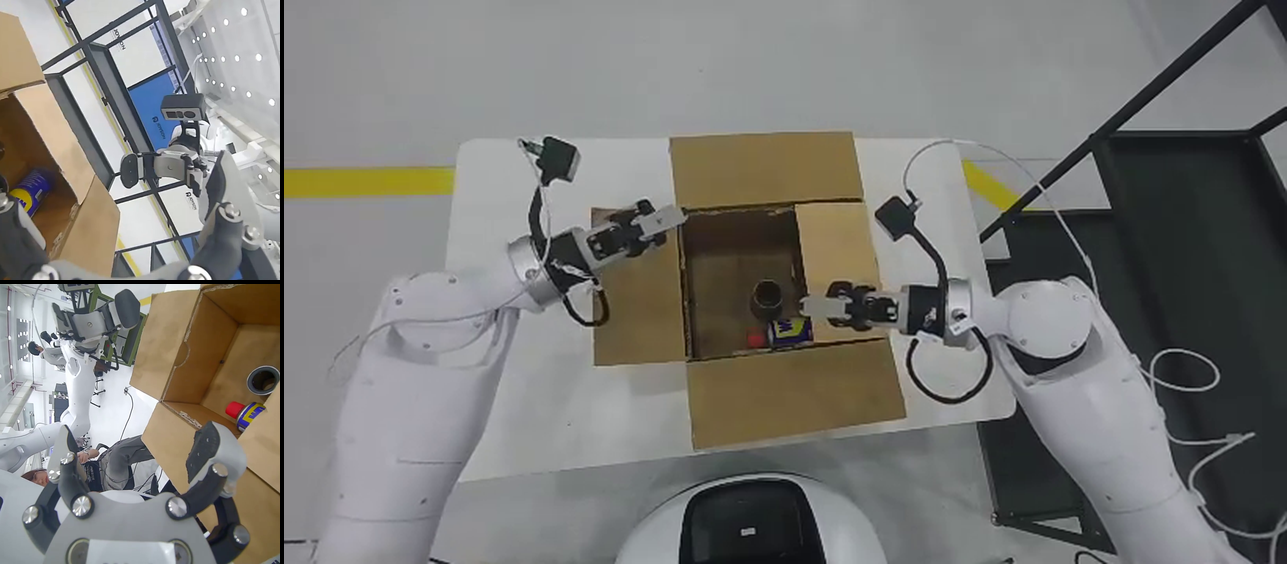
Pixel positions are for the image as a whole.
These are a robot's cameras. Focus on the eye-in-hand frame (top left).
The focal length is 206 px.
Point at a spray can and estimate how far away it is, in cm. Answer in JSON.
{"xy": [32, 191], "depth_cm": 40.4}
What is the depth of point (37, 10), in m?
2.285
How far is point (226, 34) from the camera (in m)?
5.382
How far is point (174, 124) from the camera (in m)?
3.111
